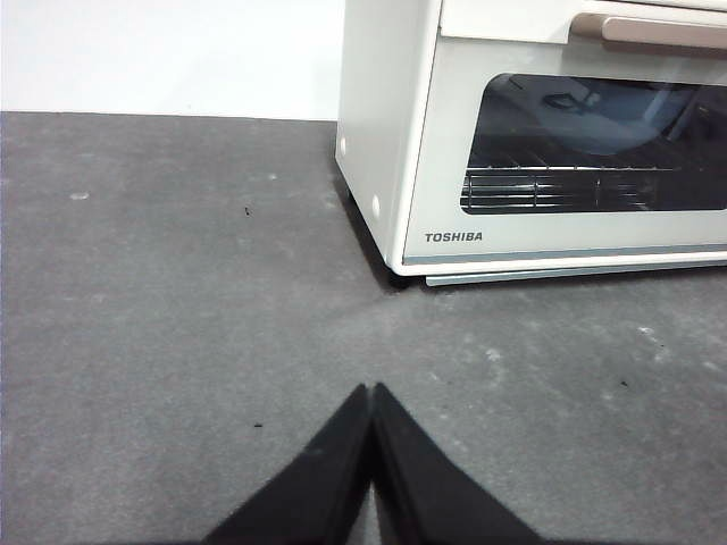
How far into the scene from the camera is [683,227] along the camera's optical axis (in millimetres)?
398

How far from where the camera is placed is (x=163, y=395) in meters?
0.279

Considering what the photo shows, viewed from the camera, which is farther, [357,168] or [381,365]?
[357,168]

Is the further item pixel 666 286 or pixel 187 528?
pixel 666 286

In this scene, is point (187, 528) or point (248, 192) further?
point (248, 192)

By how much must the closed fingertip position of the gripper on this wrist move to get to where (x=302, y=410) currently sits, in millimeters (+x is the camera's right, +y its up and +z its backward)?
(-39, -45, -157)

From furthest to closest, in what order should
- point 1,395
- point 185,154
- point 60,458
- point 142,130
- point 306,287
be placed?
point 142,130
point 185,154
point 306,287
point 1,395
point 60,458

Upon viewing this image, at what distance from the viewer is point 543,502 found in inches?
9.75

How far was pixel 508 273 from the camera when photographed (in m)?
0.383

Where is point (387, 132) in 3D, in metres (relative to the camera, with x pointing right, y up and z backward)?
(0.010, 0.092, -0.337)

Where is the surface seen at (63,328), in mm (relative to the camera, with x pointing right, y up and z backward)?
(-188, -34, -315)

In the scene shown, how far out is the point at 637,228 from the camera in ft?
1.271

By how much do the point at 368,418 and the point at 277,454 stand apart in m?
0.169

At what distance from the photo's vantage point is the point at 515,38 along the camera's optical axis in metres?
0.279

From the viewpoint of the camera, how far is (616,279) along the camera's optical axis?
434 mm

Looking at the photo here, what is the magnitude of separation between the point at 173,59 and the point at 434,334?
51.6 centimetres

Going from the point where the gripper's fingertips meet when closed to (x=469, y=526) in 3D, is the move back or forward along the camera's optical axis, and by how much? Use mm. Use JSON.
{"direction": "back", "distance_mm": 57}

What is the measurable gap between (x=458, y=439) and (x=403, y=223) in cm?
13.8

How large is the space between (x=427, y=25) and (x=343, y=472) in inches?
9.71

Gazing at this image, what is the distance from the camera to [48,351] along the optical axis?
0.978 ft

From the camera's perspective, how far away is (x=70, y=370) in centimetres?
28.7

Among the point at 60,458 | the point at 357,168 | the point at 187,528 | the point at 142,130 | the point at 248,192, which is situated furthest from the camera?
the point at 142,130

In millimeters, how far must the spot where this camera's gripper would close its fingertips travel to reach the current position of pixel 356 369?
190

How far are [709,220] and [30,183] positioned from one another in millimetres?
580

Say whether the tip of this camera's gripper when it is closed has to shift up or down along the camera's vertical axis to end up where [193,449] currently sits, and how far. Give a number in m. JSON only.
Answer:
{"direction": "down", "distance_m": 0.056}

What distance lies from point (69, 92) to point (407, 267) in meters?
0.534

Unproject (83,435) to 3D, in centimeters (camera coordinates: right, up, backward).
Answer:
(-14.1, -7.9, -25.2)
